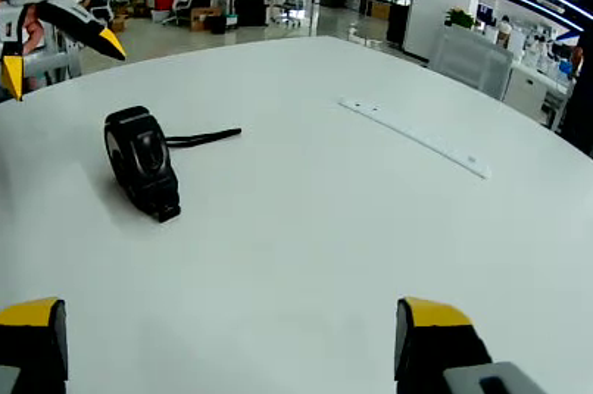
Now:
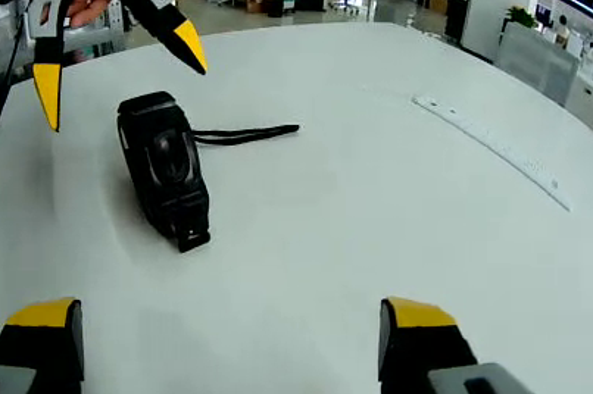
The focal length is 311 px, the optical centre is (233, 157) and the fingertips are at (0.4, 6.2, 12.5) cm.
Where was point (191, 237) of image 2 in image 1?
[167, 210]
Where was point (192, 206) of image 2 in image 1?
[166, 188]
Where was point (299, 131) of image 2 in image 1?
[242, 134]
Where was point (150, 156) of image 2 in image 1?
[135, 150]
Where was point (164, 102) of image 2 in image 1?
[141, 113]
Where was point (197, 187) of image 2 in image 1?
[169, 173]
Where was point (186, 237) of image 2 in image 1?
[163, 210]
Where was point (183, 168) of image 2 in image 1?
[159, 159]
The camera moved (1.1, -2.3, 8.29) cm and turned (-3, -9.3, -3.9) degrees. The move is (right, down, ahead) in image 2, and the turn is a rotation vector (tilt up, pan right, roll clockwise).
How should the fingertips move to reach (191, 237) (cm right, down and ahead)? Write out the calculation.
Match in image 1: (167, 210)
Lens distortion: small
Without the rotation = (167, 210) rotated by (3, 9.3, 3.9) degrees = (216, 190)
Parallax in y = 190 − 237 = -47 px
Pixels from centre = 190 − 157 = 33 px
Depth = (focal length × move down − pixels from centre × move ahead) ÷ parallax = (311 × (-2.3) − 33 × 8.29) ÷ (-47) = (-715.3 − 273.57) ÷ (-47) = -988.87 ÷ (-47) = 21.0 cm
Right of the camera = (x − centre x) × depth ÷ focal length = (191 − 233) × 21.0 ÷ 311 = -2.8 cm
Down from the camera = (y − centre y) × depth ÷ focal length = (237 − 157) × 21.0 ÷ 311 = 5.4 cm
Offset = (right, down, depth) − fingertips = (-2.8, 5.4, 21.0) − (0.4, 6.2, 12.5) = (-3.2, -0.8, 8.5) cm
Between the fingers? no
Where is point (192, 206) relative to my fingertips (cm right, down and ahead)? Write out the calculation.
Match in image 1: (166, 188)
Lens distortion: small
Without the rotation = (166, 188) rotated by (3, 9.3, 3.9) degrees = (216, 168)
Parallax in y = 168 − 206 = -38 px
Pixels from centre = 168 − 157 = 11 px
Depth = (focal length × move down − pixels from centre × move ahead) ÷ parallax = (311 × (-2.3) − 11 × 8.29) ÷ (-38) = (-715.3 − 91.19) ÷ (-38) = -806.49 ÷ (-38) = 21.2 cm
Right of the camera = (x − centre x) × depth ÷ focal length = (192 − 233) × 21.2 ÷ 311 = -2.8 cm
Down from the camera = (y − centre y) × depth ÷ focal length = (206 − 157) × 21.2 ÷ 311 = 3.3 cm
Offset = (right, down, depth) − fingertips = (-2.8, 3.3, 21.2) − (0.4, 6.2, 12.5) = (-3.2, -2.9, 8.7) cm
Between the fingers? no
